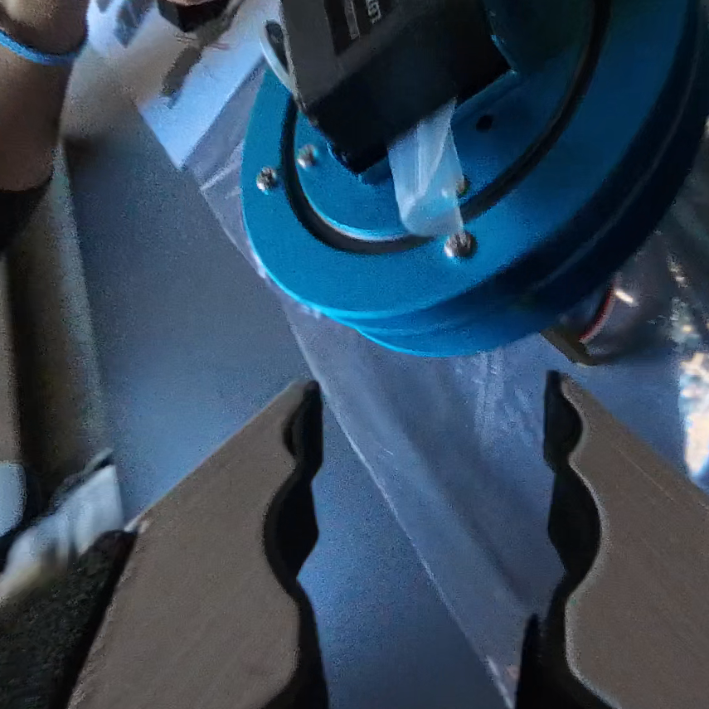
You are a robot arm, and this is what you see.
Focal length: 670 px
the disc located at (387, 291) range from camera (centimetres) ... 15
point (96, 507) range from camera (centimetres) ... 57
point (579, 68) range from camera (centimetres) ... 14
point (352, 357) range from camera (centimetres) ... 26
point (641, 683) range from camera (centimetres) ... 6
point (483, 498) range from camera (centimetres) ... 20
